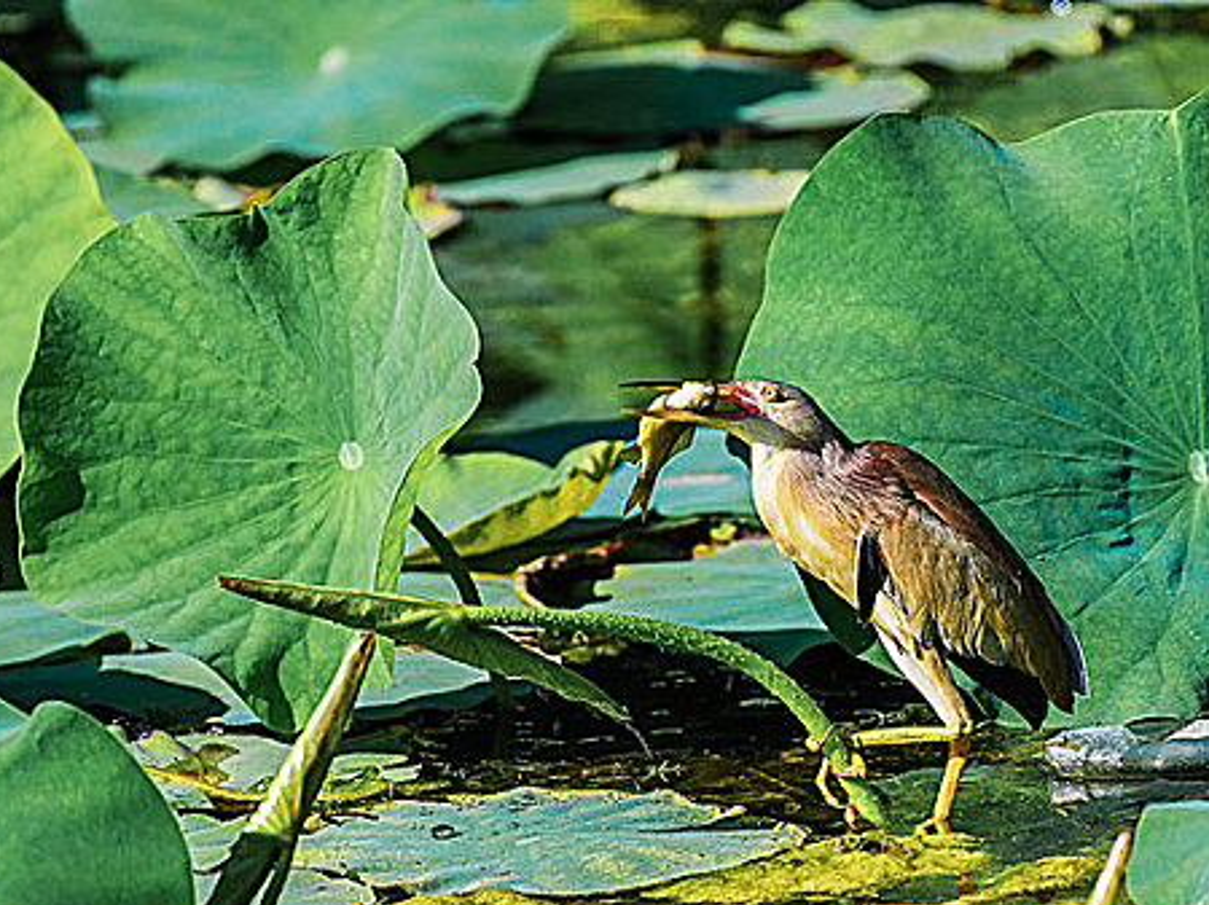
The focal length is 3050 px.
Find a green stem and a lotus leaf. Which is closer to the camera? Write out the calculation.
Green stem: pixel (713, 651), depth ≈ 138.9 cm
Lotus leaf: pixel (240, 420), depth ≈ 166.7 cm
Comparison: 138.9 < 166.7
Answer: green stem
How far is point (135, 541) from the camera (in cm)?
166.9
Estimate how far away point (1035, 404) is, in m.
1.605
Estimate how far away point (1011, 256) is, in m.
1.647
